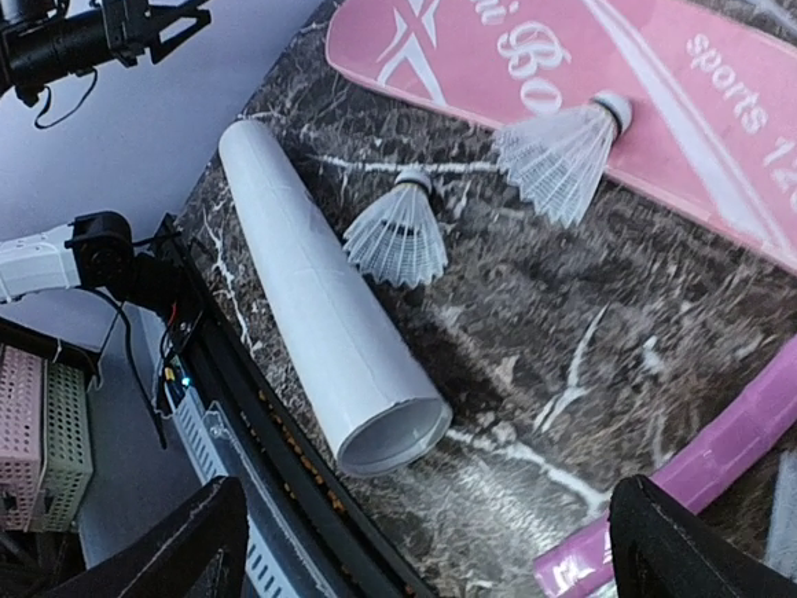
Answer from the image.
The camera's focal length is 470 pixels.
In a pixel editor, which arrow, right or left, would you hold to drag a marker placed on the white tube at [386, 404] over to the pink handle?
Right.
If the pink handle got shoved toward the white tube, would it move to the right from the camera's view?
No.
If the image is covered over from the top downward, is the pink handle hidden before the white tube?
No.
